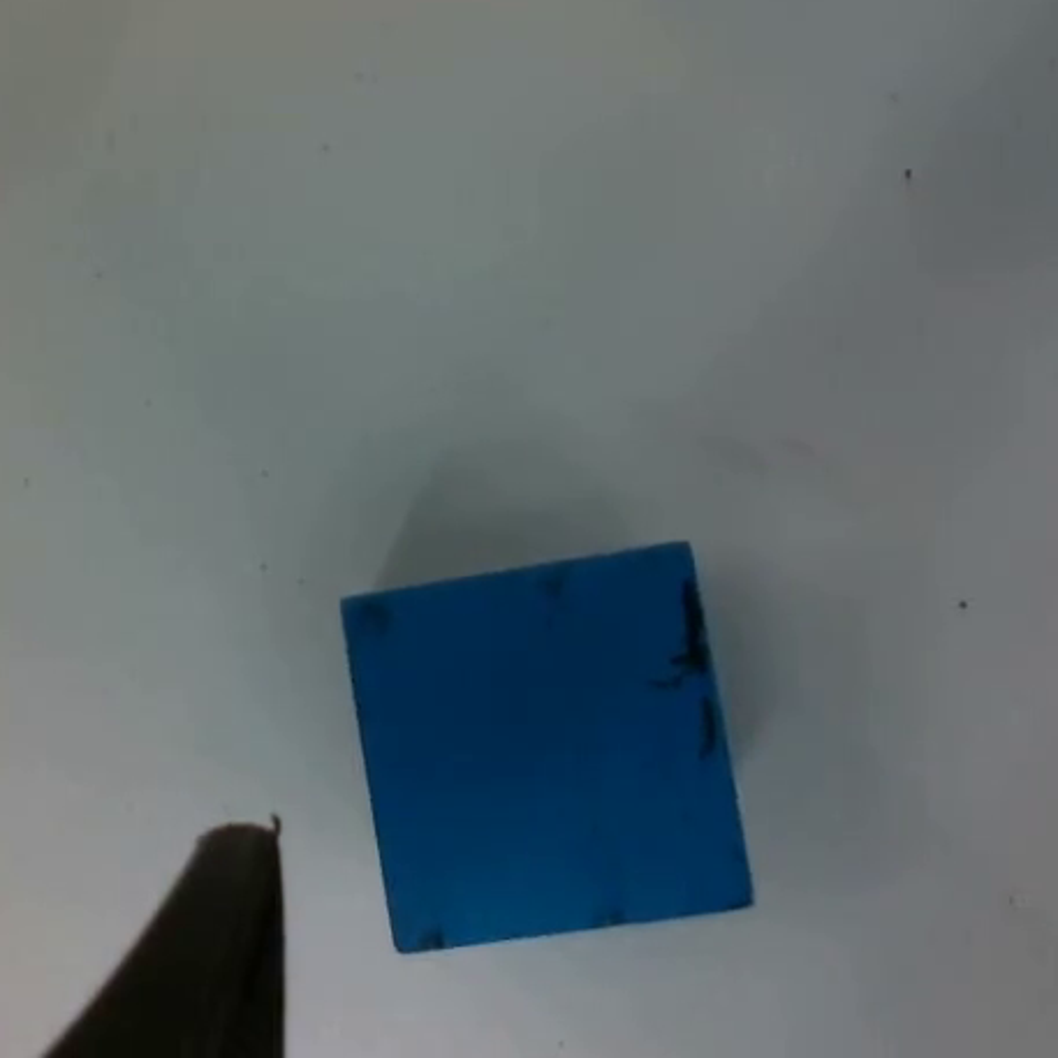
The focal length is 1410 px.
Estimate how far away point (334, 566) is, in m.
0.246
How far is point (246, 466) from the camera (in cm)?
24.9
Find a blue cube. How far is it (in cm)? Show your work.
Pixel: (540, 716)
Edges: (515, 569), (575, 930)
Size in the image = √((575 - 515)² + (930 - 569)²) = 366 px
Actual size ≈ 4.9 cm
Distance = focal length × actual size / size in the image = 1410 × 4.9 / 366 = 18.9 cm
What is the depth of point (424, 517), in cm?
24.5
